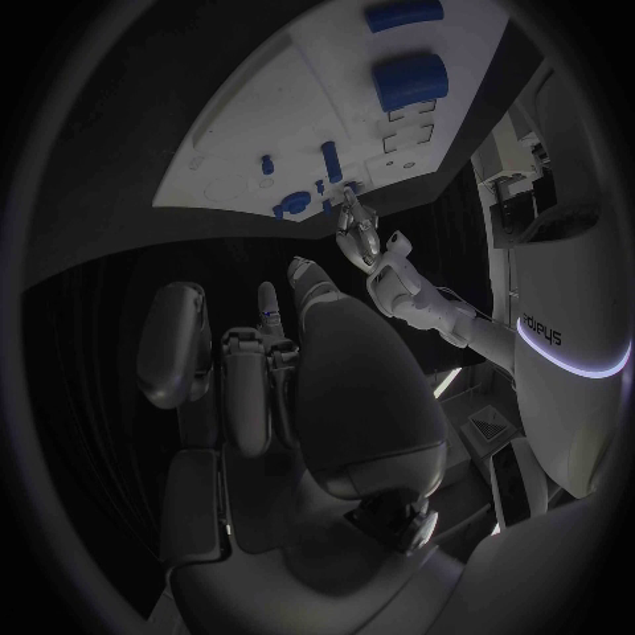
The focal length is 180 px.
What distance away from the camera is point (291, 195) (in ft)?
1.003

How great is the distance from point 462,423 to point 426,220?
7.360 ft

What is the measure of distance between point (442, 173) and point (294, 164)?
399 mm

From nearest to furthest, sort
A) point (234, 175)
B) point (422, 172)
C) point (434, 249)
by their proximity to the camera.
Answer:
point (234, 175) < point (422, 172) < point (434, 249)

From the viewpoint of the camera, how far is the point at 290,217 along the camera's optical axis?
16.99 inches

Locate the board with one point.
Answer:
(238, 121)

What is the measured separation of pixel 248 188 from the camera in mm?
235

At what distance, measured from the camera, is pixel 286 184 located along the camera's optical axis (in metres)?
0.265

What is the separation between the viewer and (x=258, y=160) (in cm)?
16.3

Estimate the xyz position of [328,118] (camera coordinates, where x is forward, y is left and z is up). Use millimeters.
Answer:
(131, -15, 154)

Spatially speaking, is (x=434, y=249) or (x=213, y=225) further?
(x=434, y=249)

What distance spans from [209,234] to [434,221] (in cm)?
144.5

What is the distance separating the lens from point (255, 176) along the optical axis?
0.213 metres

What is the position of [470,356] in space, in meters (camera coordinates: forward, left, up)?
(1.176, -1.366, -0.279)

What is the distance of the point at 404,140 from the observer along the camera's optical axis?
167mm

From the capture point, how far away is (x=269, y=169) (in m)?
0.164

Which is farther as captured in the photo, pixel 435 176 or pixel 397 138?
pixel 435 176

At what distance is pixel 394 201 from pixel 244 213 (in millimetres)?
494
